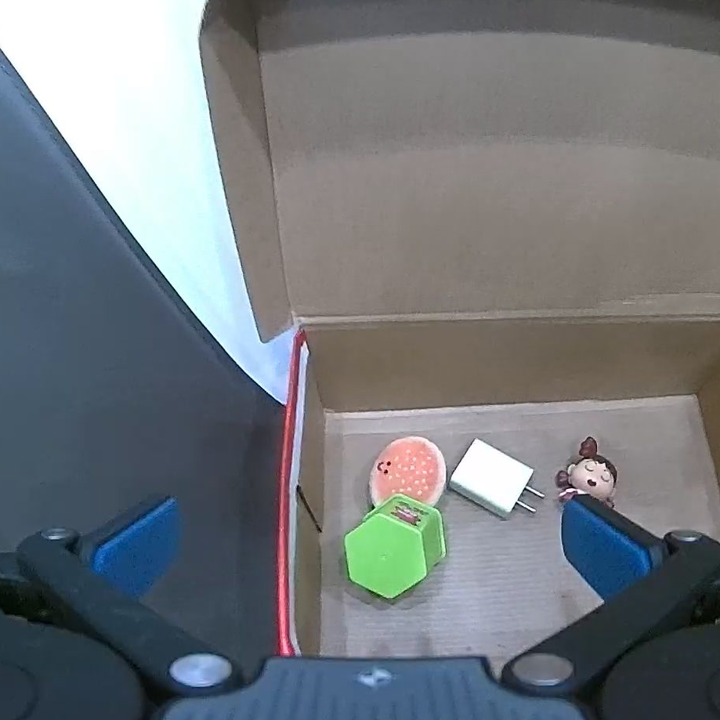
Moving the white charger the greatest distance sideways to touch a side border, which border, right or left, would it touch?
A) left B) right
Answer: A)
Would the shoebox be on the right or left hand side of a person facing the camera head-on?
A) right B) left
Answer: B)
